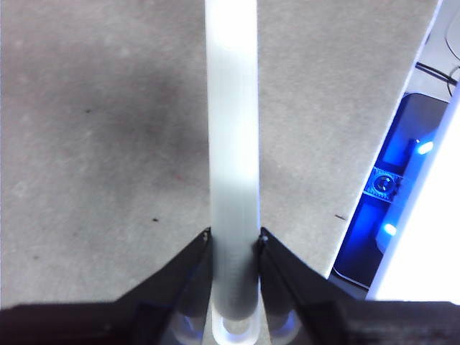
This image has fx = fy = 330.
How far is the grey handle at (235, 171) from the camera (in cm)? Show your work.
Actual span ≈ 1.8 cm
Edges: (209, 172), (258, 171)
Span in pixels = sqrt((258 - 209)^2 + (172 - 171)^2) = 49 px
Depth = focal length * actual span / span in pixels = 330 * 1.8 / 49 = 12.1 cm
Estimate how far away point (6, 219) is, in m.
0.313
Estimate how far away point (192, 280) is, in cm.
9.4
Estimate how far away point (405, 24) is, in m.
0.261
